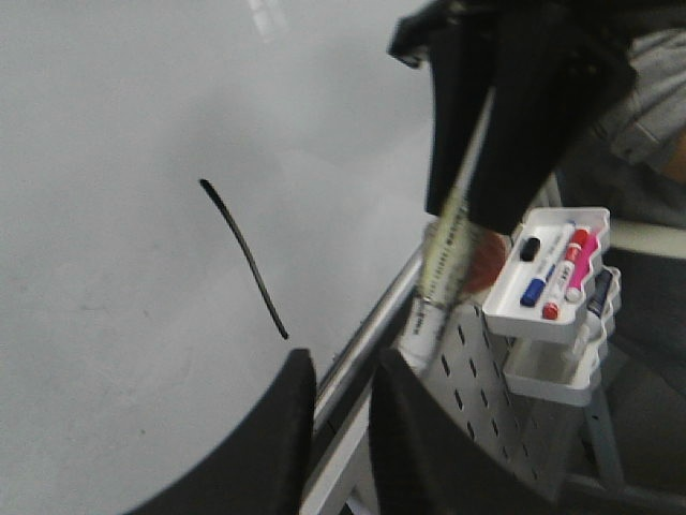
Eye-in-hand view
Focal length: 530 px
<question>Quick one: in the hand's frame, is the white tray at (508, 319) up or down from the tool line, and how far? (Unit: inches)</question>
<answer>down: 7.1 inches</answer>
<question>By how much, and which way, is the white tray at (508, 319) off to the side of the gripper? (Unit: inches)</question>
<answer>right: 6.4 inches</answer>
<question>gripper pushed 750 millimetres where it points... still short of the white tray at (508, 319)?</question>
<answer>no</answer>
